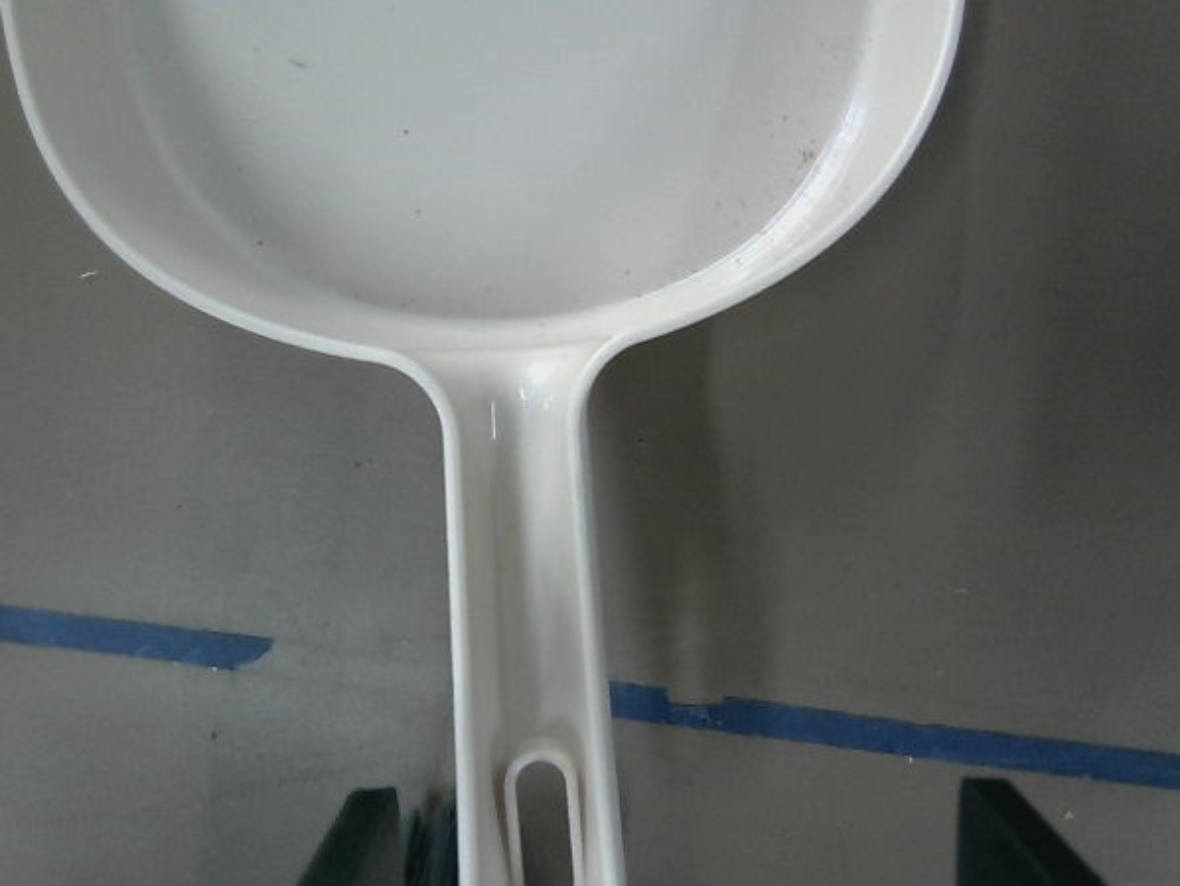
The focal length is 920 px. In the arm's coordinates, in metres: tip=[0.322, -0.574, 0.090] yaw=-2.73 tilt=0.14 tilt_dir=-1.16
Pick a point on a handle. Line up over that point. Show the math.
Handle: at (514, 715)
Where the gripper would land: (648, 689)
Offset right in the picture ≈ -0.030 m
Offset up in the picture ≈ 0.011 m (as if seen from straight overhead; perspective puts the point's pixel below the landing spot)
Picture right, in the arm's axes = (cos(yaw), sin(yaw)) = (cos(-2.73), sin(-2.73)) = (-0.916, -0.400)
Picture up, in the arm's axes = (-sin(yaw), cos(yaw)) = (0.400, -0.916)
Move = offset right × picture right + offset up × picture up = -0.030 × (-0.916, -0.400) + 0.011 × (0.400, -0.916) = (0.032, 0.002) m
Goal = tip + move = (0.322, -0.574) + (0.032, 0.002) = (0.354, -0.572) m
Length of the move = √(0.032² + 0.002²) = 0.032 m
Lined up before the move (within 0.02 m)? 0.032 ≥ 0.02, so no
